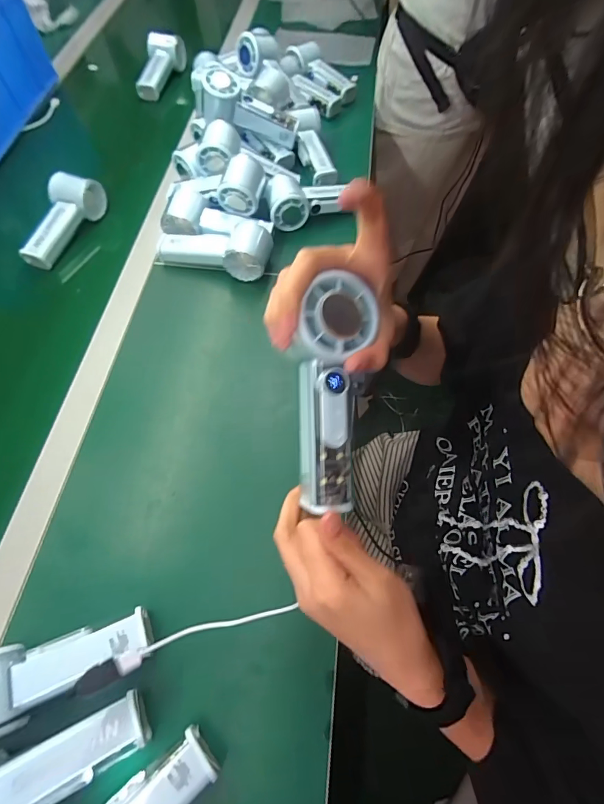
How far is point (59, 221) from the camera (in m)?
0.55
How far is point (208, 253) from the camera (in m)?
0.52
